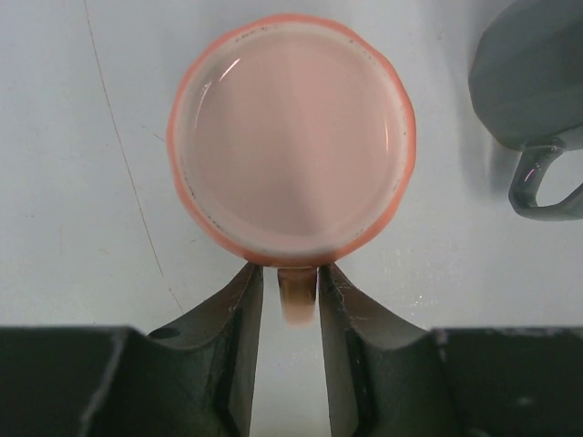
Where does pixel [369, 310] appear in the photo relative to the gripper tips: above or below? Below.
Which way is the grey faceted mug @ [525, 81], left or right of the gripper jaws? Right.
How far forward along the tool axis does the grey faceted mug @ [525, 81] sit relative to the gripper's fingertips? Around 0.064 metres.
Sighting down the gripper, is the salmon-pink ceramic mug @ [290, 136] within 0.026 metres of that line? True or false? False.
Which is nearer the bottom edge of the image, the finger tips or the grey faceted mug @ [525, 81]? The finger tips.
